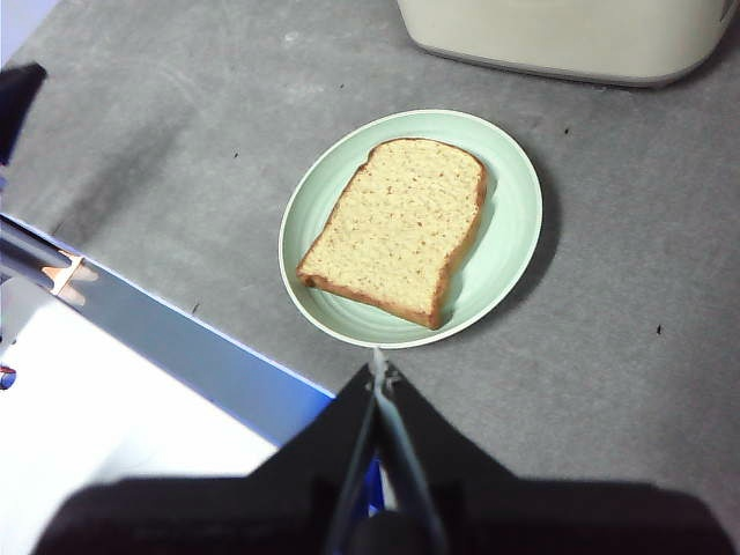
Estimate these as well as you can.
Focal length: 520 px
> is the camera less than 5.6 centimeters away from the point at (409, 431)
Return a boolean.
False
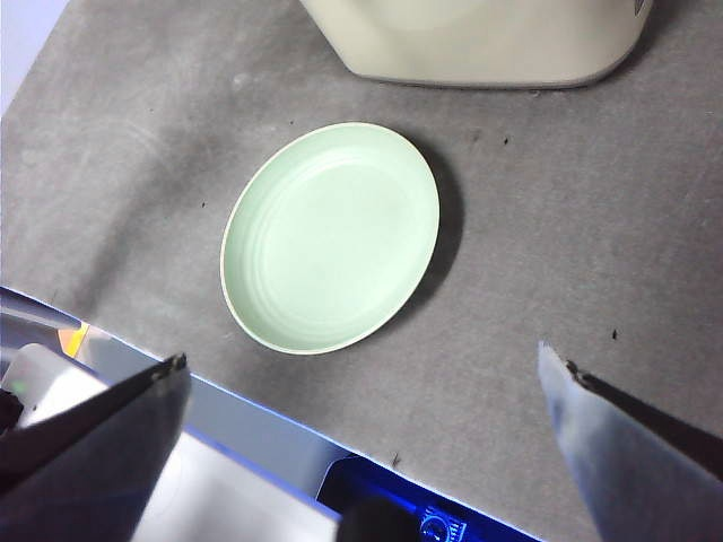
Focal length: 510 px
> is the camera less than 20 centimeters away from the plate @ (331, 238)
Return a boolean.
False
